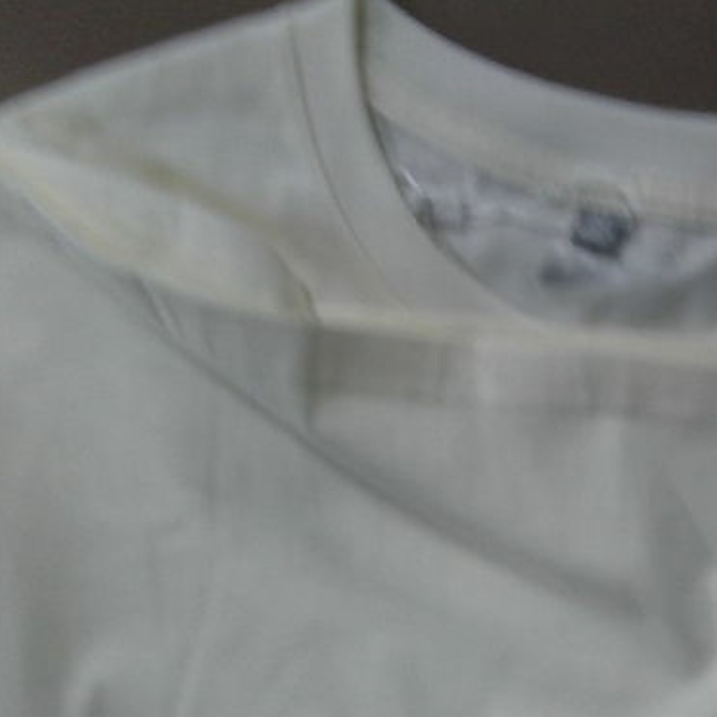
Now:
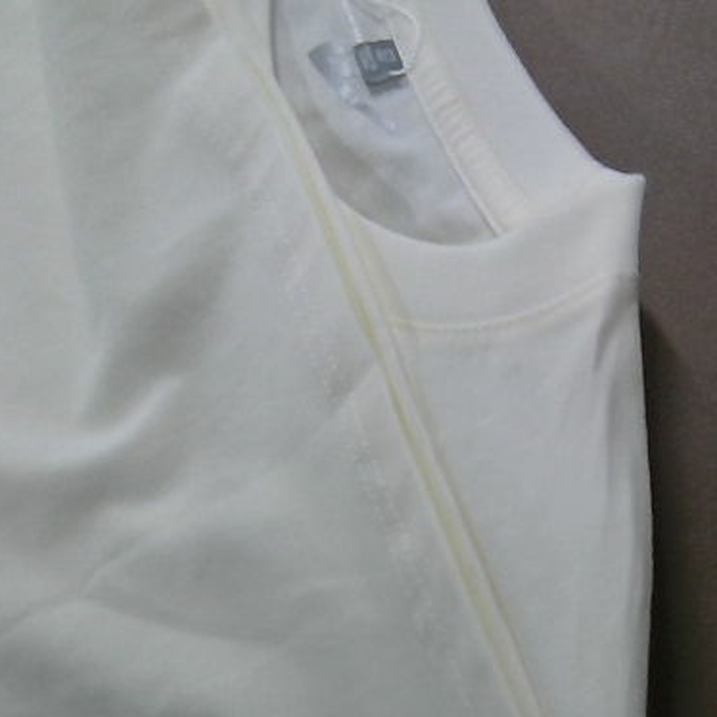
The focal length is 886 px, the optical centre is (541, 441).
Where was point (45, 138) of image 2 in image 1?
out of view
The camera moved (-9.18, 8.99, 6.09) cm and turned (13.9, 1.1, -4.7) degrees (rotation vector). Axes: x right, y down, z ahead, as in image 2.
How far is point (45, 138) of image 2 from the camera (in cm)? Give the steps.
In image 1: out of view, so can't triangulate
Estimated depth ≈ 26.7 cm
